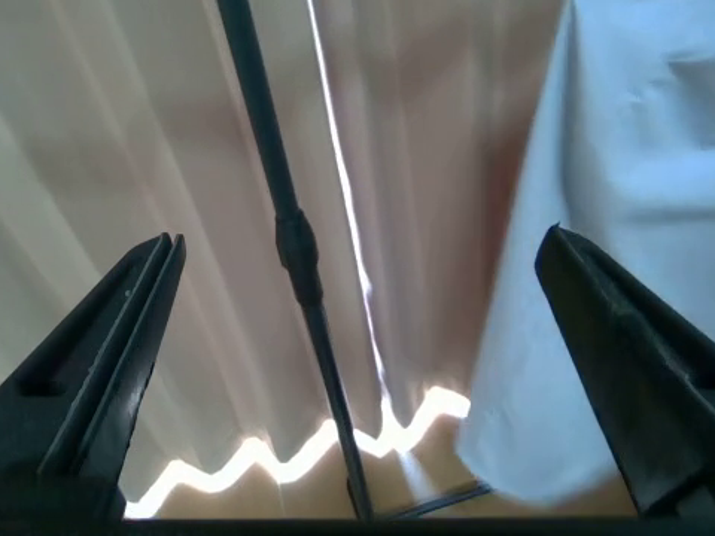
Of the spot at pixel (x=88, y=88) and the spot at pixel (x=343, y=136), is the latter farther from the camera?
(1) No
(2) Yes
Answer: (2)
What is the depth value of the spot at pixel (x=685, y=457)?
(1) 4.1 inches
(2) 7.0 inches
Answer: (1)
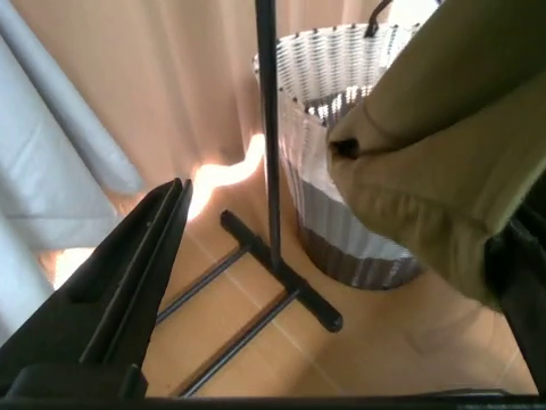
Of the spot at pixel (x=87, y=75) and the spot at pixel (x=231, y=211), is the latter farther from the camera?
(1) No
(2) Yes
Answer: (2)
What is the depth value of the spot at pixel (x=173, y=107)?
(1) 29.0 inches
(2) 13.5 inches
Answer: (1)
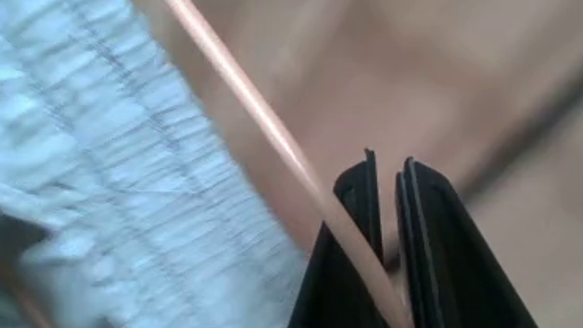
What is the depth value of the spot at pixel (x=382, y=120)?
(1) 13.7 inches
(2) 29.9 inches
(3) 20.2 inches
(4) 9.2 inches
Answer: (2)
